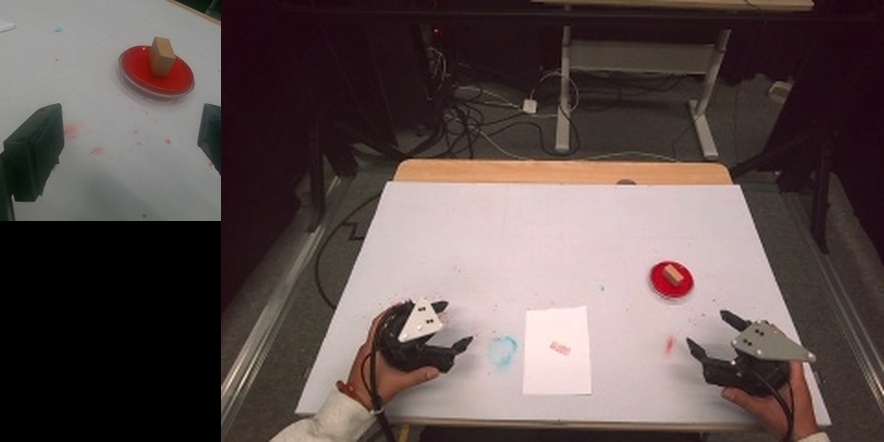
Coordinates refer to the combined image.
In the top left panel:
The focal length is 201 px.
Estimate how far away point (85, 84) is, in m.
0.185
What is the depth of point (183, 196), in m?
0.133
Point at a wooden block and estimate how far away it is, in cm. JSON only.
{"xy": [162, 55], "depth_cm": 17.3}
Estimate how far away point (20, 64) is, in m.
0.184
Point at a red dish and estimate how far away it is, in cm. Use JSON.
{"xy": [140, 68], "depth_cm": 19.4}
